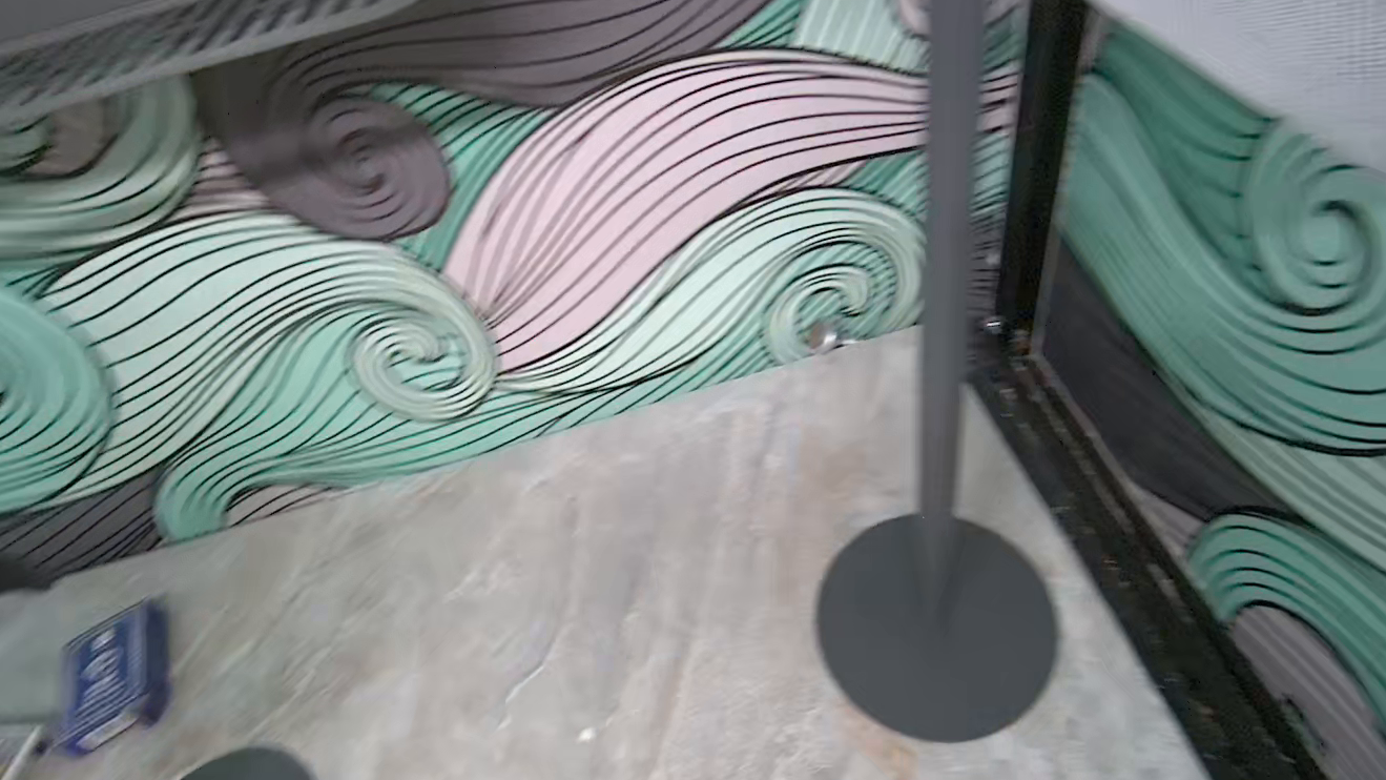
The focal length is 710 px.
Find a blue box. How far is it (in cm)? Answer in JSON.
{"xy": [112, 660], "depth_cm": 50.4}
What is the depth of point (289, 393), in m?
0.568
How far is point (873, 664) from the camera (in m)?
0.423
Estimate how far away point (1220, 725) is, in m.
0.386
